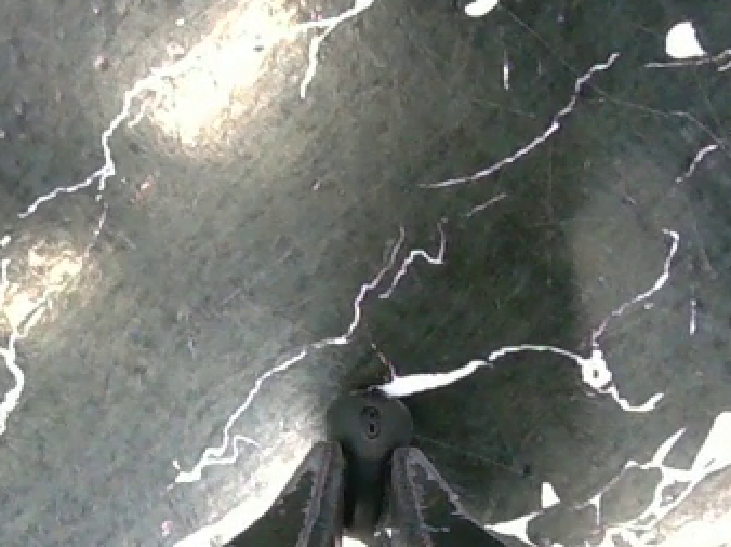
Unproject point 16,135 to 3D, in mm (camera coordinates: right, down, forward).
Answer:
(-64, -25, 159)

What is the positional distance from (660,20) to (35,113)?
111 mm

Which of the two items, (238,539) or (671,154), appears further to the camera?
(671,154)

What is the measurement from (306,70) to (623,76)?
0.179 ft

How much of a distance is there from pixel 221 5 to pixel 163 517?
9.7 centimetres

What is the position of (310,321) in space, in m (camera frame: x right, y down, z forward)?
(-0.010, 0.009, 0.157)

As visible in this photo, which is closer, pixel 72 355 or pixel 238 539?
pixel 238 539

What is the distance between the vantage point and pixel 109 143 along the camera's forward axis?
15.7cm

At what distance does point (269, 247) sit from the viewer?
0.514 ft

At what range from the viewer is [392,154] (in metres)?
0.152

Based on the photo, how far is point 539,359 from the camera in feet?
0.504

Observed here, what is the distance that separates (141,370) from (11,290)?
0.029 metres

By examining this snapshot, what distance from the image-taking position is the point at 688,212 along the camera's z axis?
148 mm

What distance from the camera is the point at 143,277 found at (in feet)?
0.524

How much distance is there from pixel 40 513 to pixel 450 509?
10.0 cm

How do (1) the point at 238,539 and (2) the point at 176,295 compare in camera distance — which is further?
(2) the point at 176,295

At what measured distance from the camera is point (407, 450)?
13.9cm

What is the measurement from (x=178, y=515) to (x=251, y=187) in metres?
0.067

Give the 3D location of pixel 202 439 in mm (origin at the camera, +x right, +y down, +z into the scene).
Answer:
(-32, 32, 163)

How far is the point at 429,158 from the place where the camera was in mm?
152

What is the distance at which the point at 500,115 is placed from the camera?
149 millimetres
